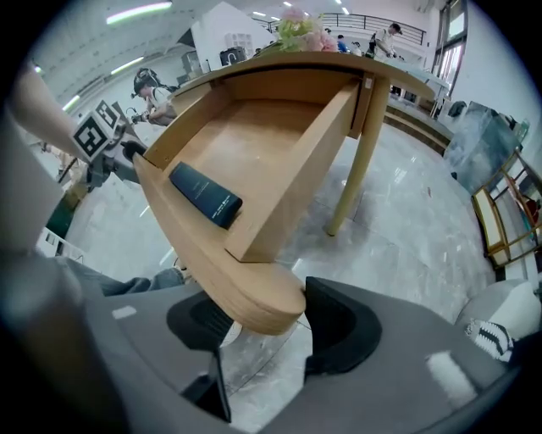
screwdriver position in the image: screwdriver not found
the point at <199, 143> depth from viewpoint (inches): 9.5
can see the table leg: yes
